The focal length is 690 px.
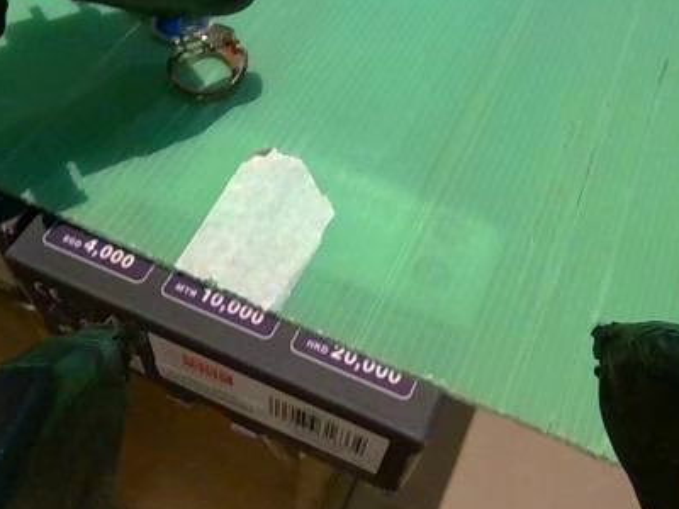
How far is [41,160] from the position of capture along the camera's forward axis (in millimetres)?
216

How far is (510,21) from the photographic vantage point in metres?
0.284

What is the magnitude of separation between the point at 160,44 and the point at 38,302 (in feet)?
0.336

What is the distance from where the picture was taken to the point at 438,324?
0.636ft

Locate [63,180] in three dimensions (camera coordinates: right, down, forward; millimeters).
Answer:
(-86, -23, 212)

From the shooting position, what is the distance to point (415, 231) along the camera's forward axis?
21.4cm

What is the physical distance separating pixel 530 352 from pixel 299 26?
0.511 ft

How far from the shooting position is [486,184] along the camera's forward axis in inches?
8.99

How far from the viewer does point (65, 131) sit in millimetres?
224

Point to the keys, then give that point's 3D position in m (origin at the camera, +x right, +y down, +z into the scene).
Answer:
[199, 55], at (-0.050, -0.070, 0.244)

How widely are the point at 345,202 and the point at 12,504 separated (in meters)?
0.165

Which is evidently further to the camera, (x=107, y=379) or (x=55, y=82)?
(x=55, y=82)

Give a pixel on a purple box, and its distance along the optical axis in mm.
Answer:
(233,353), 184 mm

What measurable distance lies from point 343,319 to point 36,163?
110mm

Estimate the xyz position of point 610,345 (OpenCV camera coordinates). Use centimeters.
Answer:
(3.8, 1.3, 9.8)

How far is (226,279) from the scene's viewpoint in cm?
19.6

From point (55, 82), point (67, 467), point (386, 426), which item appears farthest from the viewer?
point (55, 82)

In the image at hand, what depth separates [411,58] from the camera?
0.864 feet
